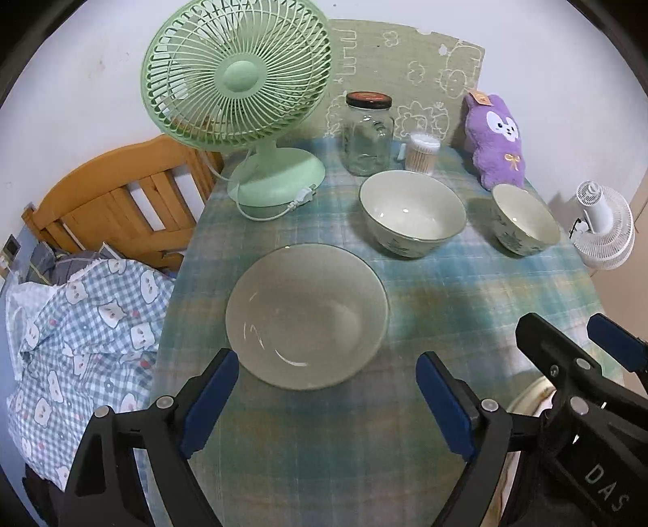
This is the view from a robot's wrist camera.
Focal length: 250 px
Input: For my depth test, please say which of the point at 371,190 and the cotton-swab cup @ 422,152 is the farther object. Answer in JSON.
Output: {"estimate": "cotton-swab cup @ 422,152"}
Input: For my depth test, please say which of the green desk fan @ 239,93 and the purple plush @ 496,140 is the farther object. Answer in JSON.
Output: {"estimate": "purple plush"}
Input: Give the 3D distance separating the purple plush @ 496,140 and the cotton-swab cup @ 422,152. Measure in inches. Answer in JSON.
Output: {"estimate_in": 6.7}
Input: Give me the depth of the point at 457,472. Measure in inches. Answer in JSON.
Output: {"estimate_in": 6.3}
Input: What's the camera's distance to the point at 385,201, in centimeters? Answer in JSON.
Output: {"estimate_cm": 29.3}
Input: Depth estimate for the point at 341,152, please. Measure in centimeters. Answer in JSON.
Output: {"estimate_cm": 44.9}
